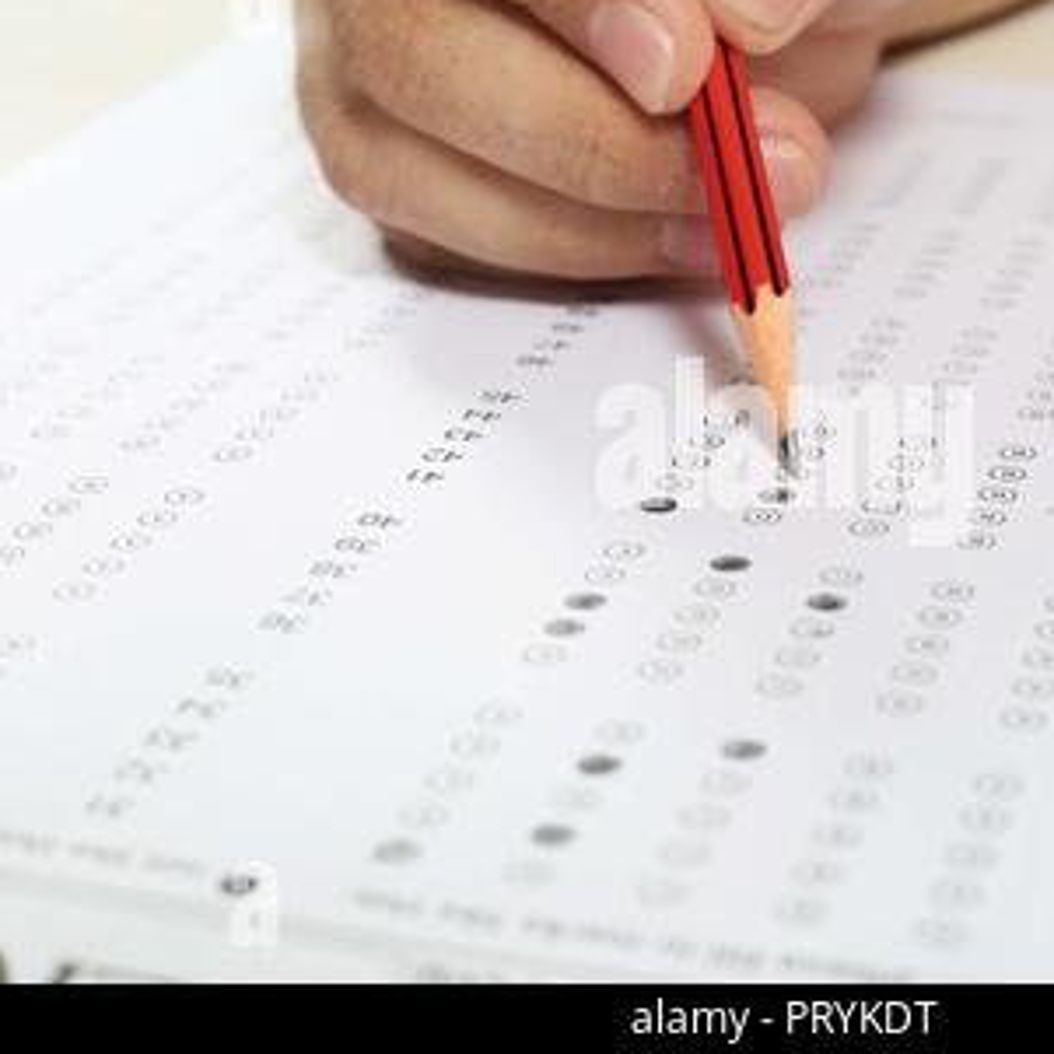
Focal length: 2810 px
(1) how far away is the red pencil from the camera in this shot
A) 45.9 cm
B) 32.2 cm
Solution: B
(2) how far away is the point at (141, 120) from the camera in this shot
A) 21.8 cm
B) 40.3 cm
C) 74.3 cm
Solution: B
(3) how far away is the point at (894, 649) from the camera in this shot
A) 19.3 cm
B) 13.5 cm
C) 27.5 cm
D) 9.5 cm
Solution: C
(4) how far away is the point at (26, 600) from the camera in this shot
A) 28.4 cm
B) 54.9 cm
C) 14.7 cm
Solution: A
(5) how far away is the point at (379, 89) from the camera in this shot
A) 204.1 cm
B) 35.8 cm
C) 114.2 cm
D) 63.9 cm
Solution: B
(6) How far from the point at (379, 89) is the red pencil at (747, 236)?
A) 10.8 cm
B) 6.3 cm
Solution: B
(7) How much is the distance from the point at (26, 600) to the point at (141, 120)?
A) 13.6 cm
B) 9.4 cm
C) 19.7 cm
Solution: A
